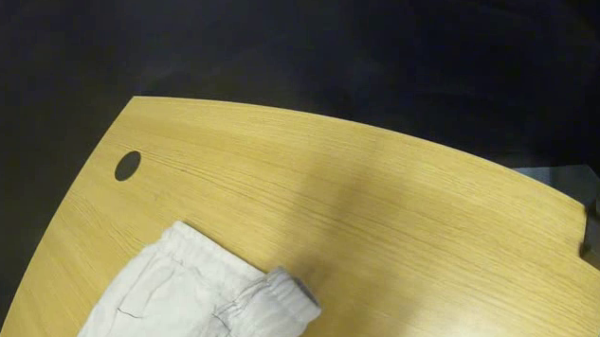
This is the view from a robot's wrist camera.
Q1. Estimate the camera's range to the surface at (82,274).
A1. approx. 29.6 cm

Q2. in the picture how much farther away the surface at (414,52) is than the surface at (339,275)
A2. approx. 45.5 cm

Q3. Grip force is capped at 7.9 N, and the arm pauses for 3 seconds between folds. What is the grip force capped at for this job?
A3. The grip force is capped at 7.9 N.

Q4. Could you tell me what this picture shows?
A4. A pale piece of folded clothing lies near the edge of a light wood-coloured table with a curved edge, against a very dark background.

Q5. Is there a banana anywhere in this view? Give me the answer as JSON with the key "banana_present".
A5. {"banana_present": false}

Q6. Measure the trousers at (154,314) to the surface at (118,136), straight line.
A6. approx. 35.7 cm

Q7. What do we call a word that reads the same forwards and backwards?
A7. A word that reads the same in both directions is called a palindrome.

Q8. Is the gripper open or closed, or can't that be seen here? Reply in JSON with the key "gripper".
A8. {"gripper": "not visible"}

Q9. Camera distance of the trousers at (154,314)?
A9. approx. 23.1 cm

